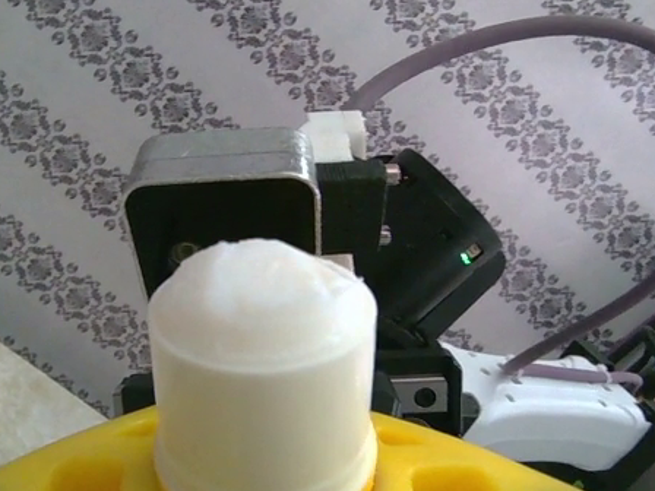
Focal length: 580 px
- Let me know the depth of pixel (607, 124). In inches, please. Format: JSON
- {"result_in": 28.8}
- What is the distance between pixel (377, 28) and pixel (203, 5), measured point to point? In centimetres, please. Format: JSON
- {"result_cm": 19.8}
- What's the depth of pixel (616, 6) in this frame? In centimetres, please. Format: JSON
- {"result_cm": 68.4}
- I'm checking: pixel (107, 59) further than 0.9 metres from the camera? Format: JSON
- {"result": false}
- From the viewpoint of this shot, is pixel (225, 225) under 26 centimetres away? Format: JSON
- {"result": true}
